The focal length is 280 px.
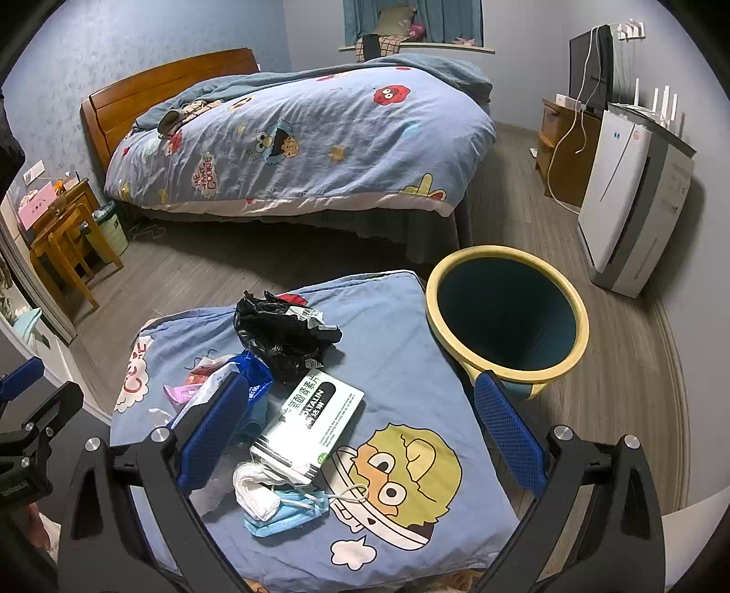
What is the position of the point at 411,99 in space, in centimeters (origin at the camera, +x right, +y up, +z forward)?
(9.9, 39.2, 44.3)

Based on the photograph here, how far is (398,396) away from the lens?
0.317 meters

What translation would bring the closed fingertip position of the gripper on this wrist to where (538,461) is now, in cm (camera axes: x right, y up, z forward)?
(5.0, -1.1, -7.0)

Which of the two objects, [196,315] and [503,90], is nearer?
[196,315]

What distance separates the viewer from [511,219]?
0.997 meters

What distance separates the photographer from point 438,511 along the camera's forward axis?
218mm

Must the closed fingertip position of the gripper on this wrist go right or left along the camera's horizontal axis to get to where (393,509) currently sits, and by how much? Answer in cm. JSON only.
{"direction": "right", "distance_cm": 3.1}

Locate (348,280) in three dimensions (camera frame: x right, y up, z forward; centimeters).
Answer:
(-2.1, 3.0, 45.7)

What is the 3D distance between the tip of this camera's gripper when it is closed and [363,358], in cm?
23.3

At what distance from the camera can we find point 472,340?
54.5 centimetres

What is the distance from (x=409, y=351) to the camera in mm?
357

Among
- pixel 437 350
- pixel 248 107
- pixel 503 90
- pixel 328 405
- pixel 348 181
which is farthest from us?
pixel 503 90

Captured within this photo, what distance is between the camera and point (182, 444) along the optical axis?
0.064m

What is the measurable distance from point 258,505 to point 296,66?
386.3 cm

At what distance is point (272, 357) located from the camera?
313 millimetres

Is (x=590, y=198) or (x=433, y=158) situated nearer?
(x=433, y=158)

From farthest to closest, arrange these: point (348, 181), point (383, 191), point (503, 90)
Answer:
1. point (503, 90)
2. point (348, 181)
3. point (383, 191)

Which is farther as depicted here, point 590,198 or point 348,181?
point 590,198

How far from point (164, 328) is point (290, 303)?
25.7 centimetres

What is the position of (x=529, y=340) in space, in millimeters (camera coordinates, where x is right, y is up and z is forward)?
(335, -83, 483)

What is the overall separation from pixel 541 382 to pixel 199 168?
1.058m

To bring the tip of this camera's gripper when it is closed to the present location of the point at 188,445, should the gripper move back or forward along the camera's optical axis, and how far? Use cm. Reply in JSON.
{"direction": "back", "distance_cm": 6.5}

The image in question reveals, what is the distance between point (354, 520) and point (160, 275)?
1130mm

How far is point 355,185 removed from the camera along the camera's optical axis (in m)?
0.512

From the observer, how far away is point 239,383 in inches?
3.96

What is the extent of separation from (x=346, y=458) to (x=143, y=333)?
1.425 ft

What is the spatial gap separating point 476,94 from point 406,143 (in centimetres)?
34.7
